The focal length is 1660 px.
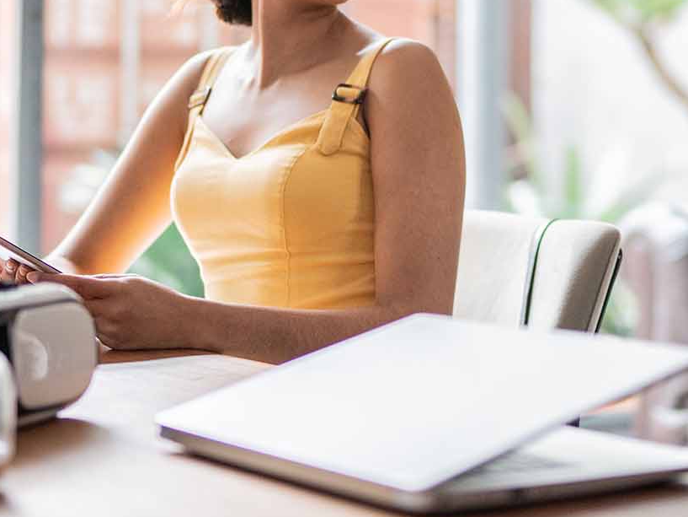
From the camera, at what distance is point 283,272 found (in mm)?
2072

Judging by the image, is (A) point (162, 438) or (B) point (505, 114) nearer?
(A) point (162, 438)

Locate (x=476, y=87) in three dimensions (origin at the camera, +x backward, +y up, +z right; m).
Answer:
(-4.70, 0.48, 0.37)

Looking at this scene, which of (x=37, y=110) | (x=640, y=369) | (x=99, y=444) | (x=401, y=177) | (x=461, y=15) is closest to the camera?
(x=640, y=369)

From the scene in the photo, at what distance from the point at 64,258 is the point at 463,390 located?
1.39 m

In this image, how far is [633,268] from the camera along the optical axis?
4383mm

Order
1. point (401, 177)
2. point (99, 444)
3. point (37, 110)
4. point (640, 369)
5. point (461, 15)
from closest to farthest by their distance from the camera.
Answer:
point (640, 369) → point (99, 444) → point (401, 177) → point (37, 110) → point (461, 15)

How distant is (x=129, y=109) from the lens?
460 cm

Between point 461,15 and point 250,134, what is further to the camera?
point 461,15

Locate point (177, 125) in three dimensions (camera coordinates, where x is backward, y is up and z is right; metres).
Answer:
(-2.35, 0.19, -0.23)

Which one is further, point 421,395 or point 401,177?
point 401,177

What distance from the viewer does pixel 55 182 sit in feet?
13.9

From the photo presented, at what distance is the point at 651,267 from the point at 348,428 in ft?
11.2

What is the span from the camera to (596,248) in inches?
71.4

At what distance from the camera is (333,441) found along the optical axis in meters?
0.98

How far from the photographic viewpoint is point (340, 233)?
2054 millimetres

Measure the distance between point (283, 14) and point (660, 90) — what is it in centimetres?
369

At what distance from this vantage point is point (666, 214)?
14.1 feet

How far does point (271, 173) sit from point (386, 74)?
185 millimetres

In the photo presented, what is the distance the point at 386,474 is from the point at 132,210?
146cm

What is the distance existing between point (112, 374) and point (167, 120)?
96 cm

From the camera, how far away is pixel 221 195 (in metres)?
2.11

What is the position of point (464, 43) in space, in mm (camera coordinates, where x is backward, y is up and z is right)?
(-4742, 614, 343)
